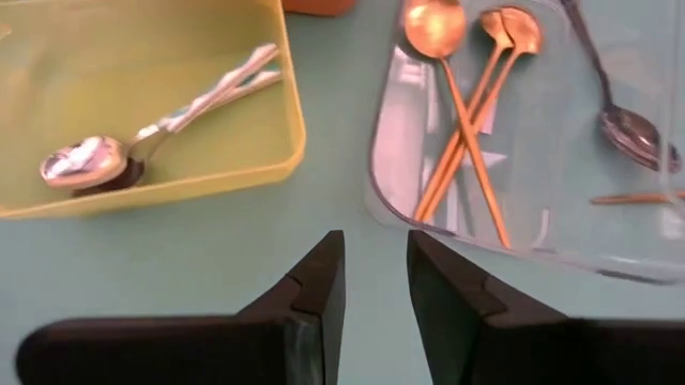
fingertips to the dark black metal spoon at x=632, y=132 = 280 millimeters.
